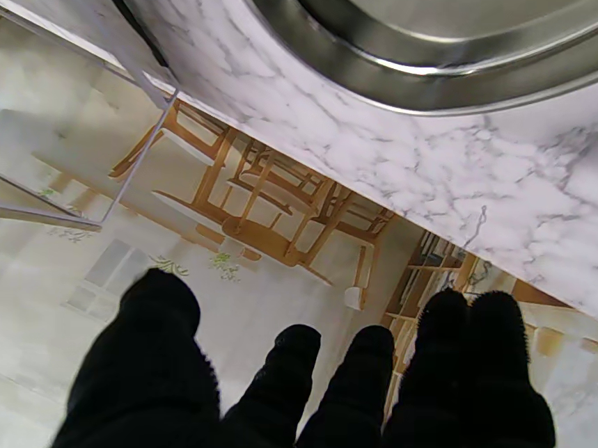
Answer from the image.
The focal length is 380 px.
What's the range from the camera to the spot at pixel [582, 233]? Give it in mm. 253
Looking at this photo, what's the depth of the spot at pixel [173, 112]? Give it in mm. 805
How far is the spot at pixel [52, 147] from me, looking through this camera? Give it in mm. 788
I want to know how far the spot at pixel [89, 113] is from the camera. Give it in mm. 801
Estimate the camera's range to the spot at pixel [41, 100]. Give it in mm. 788
